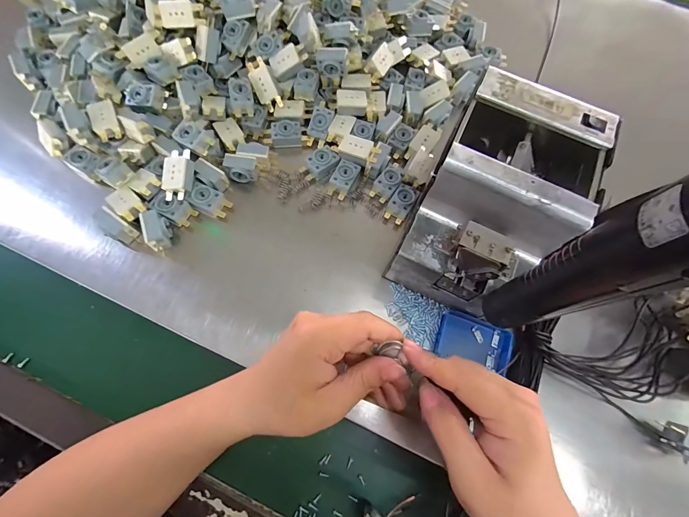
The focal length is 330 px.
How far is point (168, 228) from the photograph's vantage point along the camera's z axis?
371 millimetres

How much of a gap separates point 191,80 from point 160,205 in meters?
0.161

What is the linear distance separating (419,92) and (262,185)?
0.246 meters

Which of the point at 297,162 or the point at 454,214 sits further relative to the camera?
the point at 297,162

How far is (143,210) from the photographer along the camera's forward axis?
14.27 inches

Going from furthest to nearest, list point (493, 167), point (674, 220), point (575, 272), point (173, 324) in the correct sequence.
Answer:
point (173, 324) → point (493, 167) → point (575, 272) → point (674, 220)

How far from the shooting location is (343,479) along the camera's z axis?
32.3 centimetres

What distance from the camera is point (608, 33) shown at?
1.663 feet

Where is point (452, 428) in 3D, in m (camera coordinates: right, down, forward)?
(0.067, 0.105, 0.205)

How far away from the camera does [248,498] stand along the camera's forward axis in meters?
0.315

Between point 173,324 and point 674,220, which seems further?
point 173,324

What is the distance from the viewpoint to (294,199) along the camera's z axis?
40.5 centimetres

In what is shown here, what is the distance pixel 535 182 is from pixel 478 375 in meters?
0.155

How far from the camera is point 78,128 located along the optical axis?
14.29 inches

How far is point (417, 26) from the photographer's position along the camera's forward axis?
469mm

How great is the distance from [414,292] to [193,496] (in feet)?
0.961

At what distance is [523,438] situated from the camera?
187mm

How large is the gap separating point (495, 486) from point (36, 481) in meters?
0.341

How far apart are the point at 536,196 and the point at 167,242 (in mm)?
358

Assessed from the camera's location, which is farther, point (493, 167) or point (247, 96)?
point (247, 96)

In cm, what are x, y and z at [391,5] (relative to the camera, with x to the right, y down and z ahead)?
(6.6, -35.5, 46.6)

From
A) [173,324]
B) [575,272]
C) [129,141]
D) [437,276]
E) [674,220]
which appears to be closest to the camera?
[674,220]

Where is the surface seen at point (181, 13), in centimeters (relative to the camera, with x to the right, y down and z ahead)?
(-19.6, -29.4, 39.8)
